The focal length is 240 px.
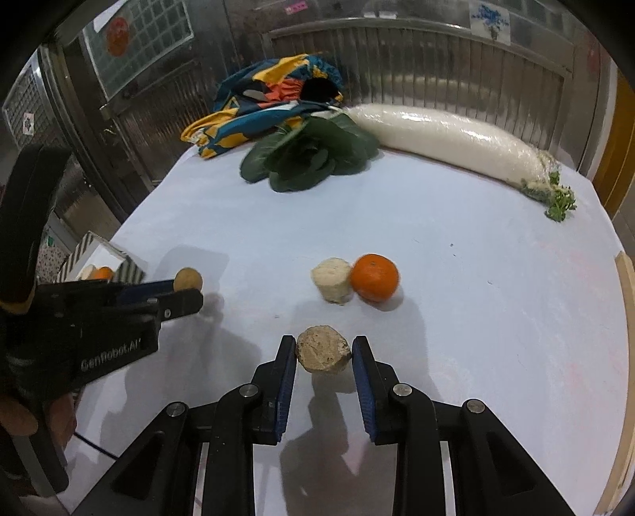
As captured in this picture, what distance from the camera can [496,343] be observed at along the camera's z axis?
138mm

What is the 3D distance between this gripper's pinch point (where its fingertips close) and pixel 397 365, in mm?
55

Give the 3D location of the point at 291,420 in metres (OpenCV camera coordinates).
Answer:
(-0.017, 0.087, 0.136)

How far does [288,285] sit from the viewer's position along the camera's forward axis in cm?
19.3

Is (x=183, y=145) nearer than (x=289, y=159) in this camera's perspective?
No

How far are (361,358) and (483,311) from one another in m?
0.119

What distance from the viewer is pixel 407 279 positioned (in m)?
0.179

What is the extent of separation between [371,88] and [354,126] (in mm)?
230

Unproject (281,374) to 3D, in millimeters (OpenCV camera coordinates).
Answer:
(-14, 35, 88)

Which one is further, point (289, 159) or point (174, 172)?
point (174, 172)

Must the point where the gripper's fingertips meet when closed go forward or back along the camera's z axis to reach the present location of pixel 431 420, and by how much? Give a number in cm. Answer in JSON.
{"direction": "back", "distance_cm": 6.9}

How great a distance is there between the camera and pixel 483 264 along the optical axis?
174 mm

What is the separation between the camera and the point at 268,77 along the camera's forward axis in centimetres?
33.4

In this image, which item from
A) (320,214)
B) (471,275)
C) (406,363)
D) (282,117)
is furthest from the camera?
(282,117)

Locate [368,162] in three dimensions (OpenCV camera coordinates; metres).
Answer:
(0.061, -0.149, 0.276)

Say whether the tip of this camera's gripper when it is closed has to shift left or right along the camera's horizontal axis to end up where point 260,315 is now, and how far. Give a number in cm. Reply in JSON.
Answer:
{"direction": "left", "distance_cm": 4.6}

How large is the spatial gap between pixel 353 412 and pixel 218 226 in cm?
22.9

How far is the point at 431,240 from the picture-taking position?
196mm

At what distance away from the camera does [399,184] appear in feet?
0.800

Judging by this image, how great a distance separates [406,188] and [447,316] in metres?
0.150

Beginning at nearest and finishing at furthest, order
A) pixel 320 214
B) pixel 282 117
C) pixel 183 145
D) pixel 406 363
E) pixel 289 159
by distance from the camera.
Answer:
pixel 406 363 < pixel 320 214 < pixel 289 159 < pixel 282 117 < pixel 183 145

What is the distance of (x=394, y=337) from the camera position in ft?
0.513

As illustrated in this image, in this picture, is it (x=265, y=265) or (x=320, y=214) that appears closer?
(x=265, y=265)

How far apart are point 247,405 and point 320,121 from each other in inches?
10.26

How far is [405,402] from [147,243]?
1.106ft

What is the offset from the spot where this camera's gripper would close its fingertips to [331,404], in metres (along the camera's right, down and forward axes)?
(0.007, 0.039, 0.010)

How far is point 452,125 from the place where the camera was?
0.701ft
